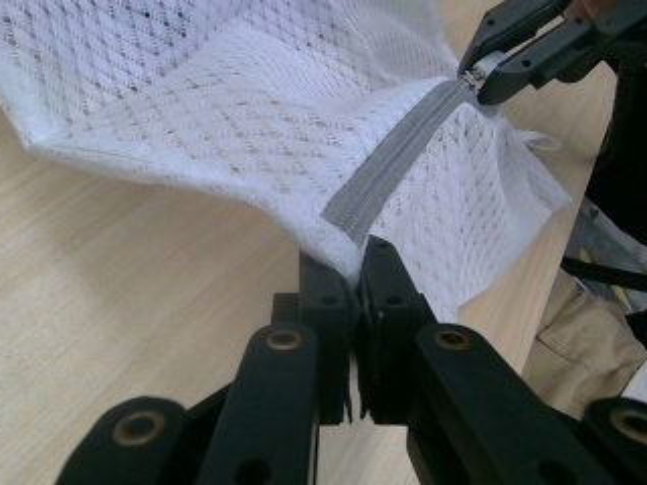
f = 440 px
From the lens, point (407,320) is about 7.7 cm away.
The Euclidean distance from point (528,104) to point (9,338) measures 37.7 cm.
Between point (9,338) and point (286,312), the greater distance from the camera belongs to point (9,338).
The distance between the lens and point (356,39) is 24.3 cm.
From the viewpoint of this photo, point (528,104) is 36.0 cm away.
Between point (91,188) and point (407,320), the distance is 13.9 cm.
